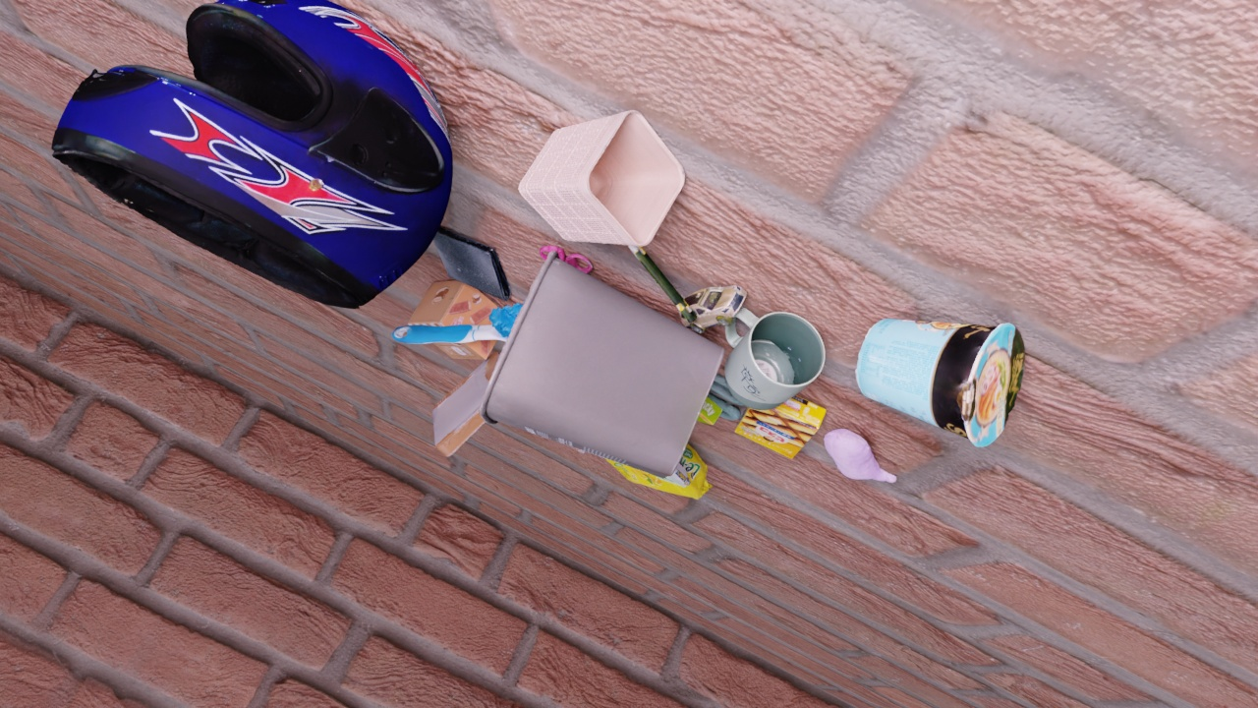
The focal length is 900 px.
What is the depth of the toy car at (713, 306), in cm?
96.2
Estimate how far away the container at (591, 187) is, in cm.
80.9
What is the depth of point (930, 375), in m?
0.77
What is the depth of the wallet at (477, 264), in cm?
118.9
